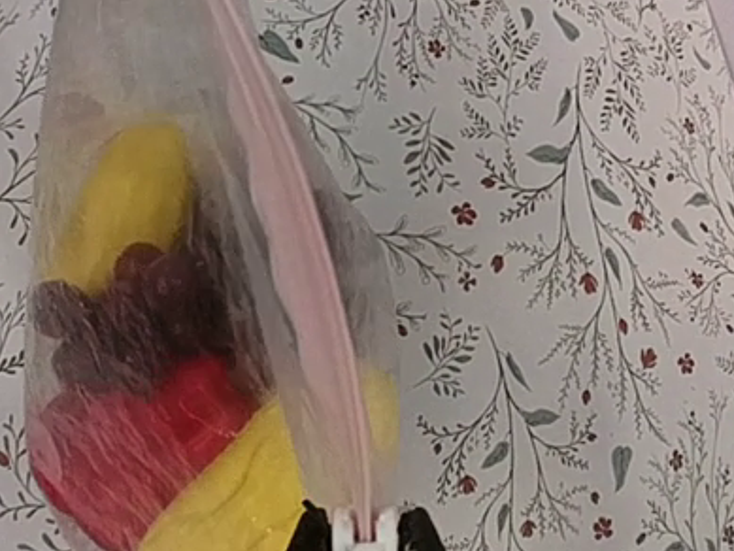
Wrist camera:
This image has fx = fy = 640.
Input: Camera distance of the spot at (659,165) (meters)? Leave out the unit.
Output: 0.49
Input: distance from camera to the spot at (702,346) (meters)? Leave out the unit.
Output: 0.46
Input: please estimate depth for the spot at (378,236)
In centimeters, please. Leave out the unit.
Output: 40
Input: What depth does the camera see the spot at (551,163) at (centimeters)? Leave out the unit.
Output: 45
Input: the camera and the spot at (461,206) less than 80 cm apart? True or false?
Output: True
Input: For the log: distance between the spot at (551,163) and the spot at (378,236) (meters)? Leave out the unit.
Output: 0.15
